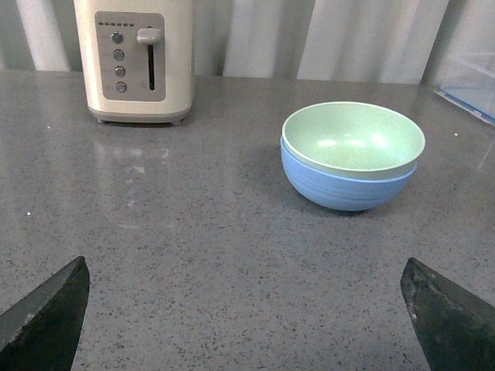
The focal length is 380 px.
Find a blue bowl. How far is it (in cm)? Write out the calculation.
Position in the image: (329, 190)
Edges: (284, 169), (399, 192)
Size in the image = √((399 − 284)² + (192 − 169)²) = 117 px
Physical size ≈ 10.9 cm
Depth = focal length × physical size ÷ size in the image = 380 × 10.9 ÷ 117 = 35.4 cm
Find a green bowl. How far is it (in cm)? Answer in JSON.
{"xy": [354, 139], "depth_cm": 43.9}
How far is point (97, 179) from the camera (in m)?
0.421
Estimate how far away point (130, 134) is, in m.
0.526
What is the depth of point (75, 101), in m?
0.631
